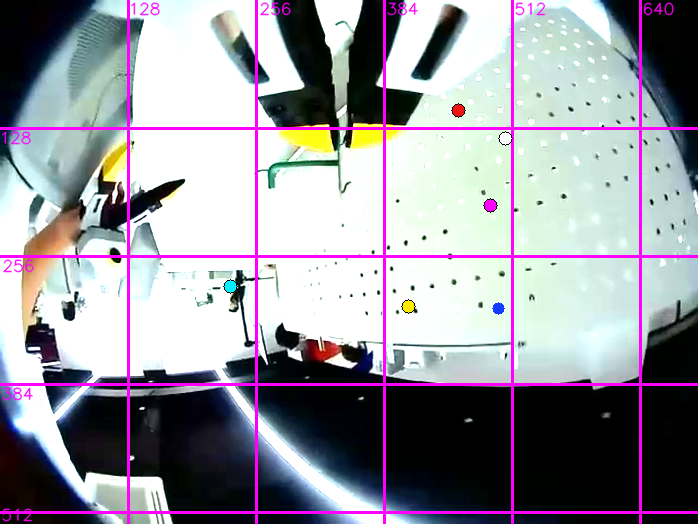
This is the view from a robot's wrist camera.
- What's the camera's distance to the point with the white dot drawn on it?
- 0.160 meters.
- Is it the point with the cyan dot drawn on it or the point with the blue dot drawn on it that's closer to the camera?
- The point with the blue dot drawn on it.
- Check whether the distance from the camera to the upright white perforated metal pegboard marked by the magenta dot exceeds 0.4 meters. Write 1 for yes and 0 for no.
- 0
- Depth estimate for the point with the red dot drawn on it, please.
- 0.194 meters.
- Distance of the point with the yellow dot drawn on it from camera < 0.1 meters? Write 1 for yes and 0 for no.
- 0
